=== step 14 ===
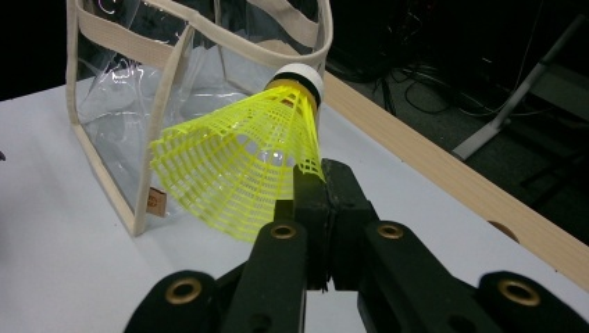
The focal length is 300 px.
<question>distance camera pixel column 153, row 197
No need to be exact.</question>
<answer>0.29 m</answer>
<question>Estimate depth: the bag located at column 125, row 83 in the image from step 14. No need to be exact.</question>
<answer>0.41 m</answer>
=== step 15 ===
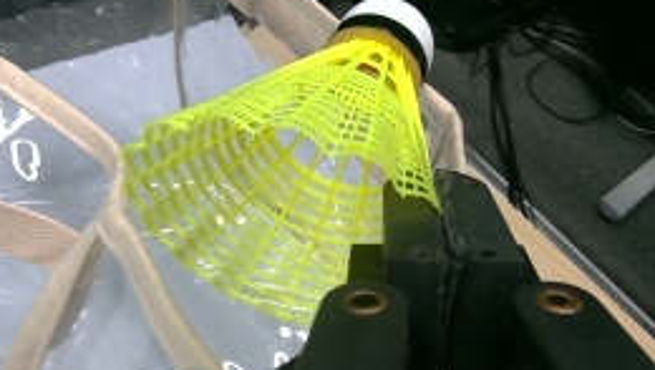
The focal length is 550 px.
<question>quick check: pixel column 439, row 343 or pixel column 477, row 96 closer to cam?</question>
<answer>Pixel column 439, row 343</answer>
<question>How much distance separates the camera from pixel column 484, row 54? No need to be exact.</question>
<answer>1.62 m</answer>
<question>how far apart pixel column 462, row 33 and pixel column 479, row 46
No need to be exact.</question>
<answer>0.08 m</answer>
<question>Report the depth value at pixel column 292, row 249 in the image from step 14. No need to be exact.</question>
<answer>0.06 m</answer>
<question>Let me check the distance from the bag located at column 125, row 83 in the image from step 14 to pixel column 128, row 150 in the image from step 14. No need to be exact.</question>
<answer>0.10 m</answer>
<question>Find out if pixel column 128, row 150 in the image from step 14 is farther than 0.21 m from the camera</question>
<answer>Yes</answer>
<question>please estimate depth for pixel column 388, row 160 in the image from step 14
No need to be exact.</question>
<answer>0.41 m</answer>
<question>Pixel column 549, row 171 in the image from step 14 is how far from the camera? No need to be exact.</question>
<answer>1.08 m</answer>
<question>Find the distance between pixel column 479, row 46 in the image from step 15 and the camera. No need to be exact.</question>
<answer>1.61 m</answer>
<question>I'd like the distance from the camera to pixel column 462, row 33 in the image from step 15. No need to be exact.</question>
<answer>1.57 m</answer>
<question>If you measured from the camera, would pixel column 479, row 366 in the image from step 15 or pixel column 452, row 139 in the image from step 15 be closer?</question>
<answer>Pixel column 479, row 366 in the image from step 15</answer>
